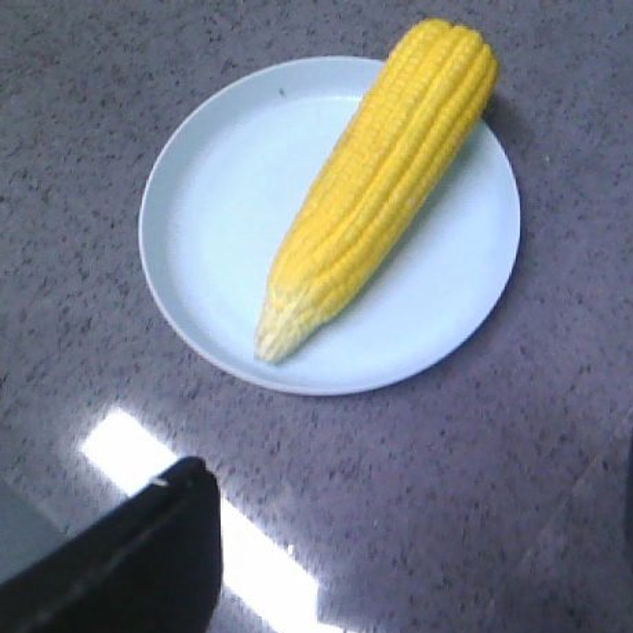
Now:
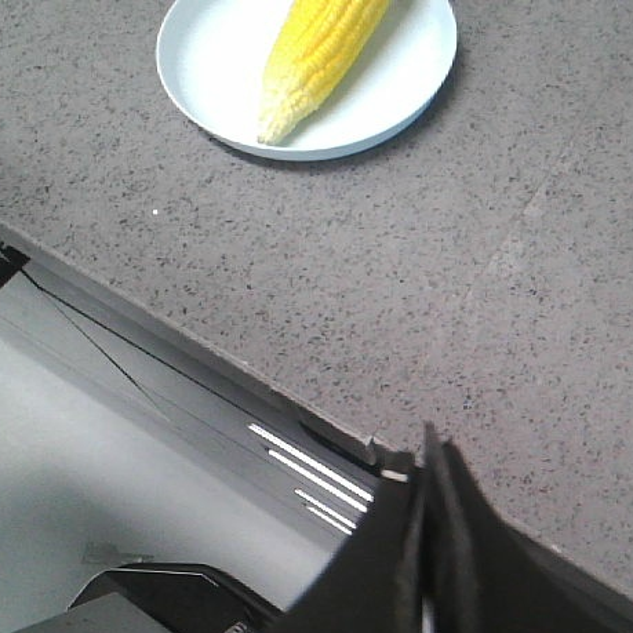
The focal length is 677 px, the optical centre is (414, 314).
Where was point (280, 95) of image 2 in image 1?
[286, 314]
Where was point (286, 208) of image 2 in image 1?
[281, 447]
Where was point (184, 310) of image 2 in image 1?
hidden
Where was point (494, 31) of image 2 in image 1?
[568, 207]
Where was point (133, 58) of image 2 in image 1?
[119, 195]
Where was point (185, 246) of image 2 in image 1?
hidden
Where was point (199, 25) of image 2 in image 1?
[202, 161]
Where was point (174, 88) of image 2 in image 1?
[161, 266]
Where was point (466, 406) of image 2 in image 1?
out of view
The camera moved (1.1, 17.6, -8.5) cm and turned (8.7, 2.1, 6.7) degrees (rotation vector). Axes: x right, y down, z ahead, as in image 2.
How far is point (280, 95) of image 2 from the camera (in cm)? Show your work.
Same point in image 1: (286, 314)
Lens distortion: small
With the camera's turn undone = (286, 314) rotated by (-8.7, -2.1, -6.7) degrees = (265, 435)
Parallax in y = 435 - 95 = 340 px
Pixels from centre = 435 - 314 = 121 px
Depth = (focal length · move down - pixels from centre · move ahead) / parallax = (677 · 17.6 - 121 · (-8.5)) / 340 = (11915.2 - (-1028.5)) / 340 = 12943.7 / 340 = 38.1 cm
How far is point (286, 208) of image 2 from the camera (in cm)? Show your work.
Same point in image 1: (281, 447)
Lens distortion: small
With the camera's turn undone = (281, 447) rotated by (-8.7, -2.1, -6.7) degrees = (272, 576)
Parallax in y = 576 - 208 = 368 px
Pixels from centre = 576 - 314 = 262 px
Depth = (focal length · move down - pixels from centre · move ahead) / parallax = (677 · 17.6 - 262 · (-8.5)) / 368 = (11915.2 - (-2227)) / 368 = 14142.2 / 368 = 38.4 cm
